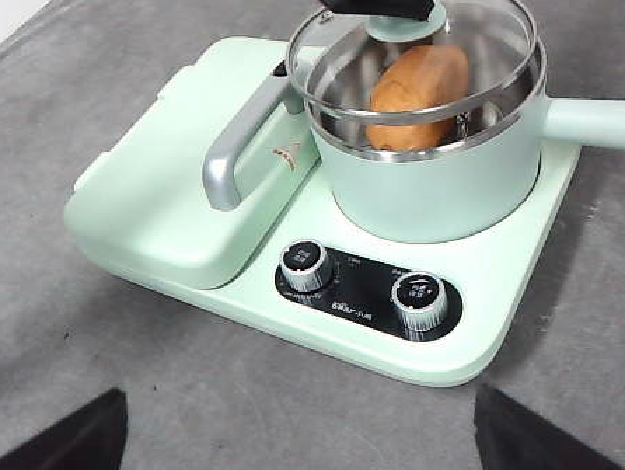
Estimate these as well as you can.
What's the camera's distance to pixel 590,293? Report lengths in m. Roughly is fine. Around 0.44 m.
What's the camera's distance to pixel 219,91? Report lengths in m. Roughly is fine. Around 0.55 m.
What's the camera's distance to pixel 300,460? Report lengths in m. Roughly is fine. Around 0.41 m.
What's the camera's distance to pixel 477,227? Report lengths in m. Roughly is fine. Around 0.43 m.
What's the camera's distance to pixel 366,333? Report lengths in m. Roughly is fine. Around 0.40 m.
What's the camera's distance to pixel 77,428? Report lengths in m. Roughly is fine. Around 0.10 m.
